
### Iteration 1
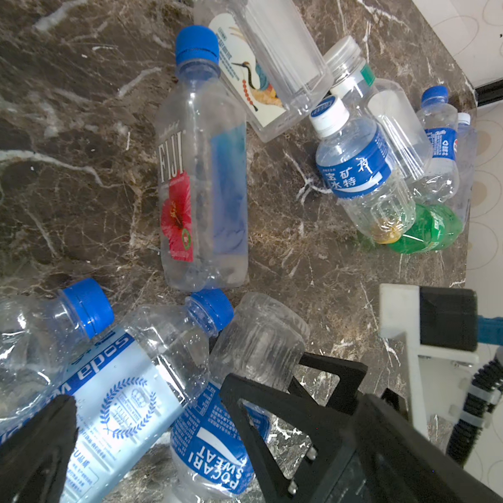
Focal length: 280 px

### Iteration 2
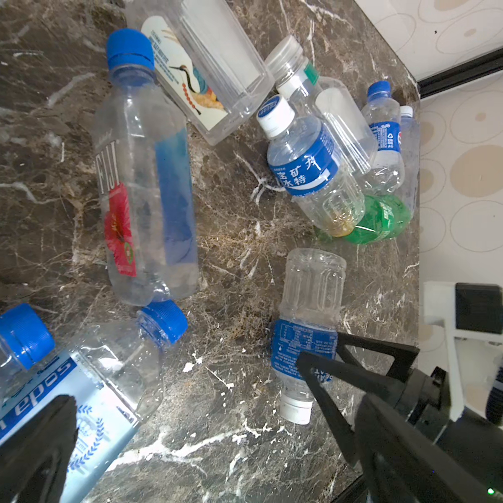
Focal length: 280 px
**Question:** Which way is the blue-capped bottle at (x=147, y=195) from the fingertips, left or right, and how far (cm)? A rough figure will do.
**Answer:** left: 4

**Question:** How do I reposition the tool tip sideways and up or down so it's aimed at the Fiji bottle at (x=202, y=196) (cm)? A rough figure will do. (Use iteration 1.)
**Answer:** left: 1 / up: 4

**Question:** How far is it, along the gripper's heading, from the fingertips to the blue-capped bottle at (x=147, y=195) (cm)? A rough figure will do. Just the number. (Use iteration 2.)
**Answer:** 10

